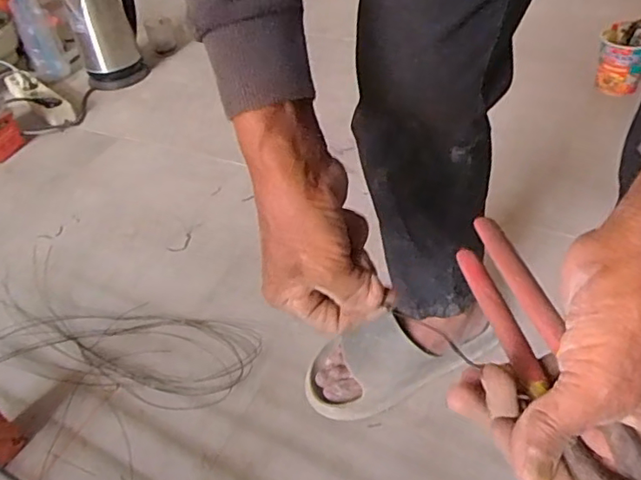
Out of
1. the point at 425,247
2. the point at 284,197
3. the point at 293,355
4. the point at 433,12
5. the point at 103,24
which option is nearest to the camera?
the point at 284,197

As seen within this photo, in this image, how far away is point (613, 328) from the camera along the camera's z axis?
0.754 ft

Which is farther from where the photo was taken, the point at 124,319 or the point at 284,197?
the point at 124,319

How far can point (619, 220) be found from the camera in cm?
24.7

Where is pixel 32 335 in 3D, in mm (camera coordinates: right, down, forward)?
(-405, 134, 792)

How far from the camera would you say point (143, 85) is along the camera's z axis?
4.405 feet

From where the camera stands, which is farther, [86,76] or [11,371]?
[86,76]

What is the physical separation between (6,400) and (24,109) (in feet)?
2.569

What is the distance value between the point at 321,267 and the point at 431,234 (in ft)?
0.793

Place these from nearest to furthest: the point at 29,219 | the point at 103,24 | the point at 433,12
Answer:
the point at 433,12
the point at 29,219
the point at 103,24

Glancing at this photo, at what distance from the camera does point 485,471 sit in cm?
62.1

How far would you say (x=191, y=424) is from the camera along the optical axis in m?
0.683

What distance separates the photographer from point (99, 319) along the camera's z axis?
2.666ft

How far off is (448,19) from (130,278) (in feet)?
2.177

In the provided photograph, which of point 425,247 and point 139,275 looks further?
point 139,275

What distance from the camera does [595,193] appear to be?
40.68 inches

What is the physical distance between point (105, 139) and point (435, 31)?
0.978 m

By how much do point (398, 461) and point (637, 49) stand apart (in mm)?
928

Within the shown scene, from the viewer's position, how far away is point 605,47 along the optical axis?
111.3 cm

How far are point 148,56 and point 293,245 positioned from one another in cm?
126.5

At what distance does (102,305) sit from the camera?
2.754 ft

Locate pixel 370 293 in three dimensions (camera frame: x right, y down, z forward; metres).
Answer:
(0.031, 0.033, 0.342)

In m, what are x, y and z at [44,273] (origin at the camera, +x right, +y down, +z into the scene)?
(-0.433, 0.053, 0.883)
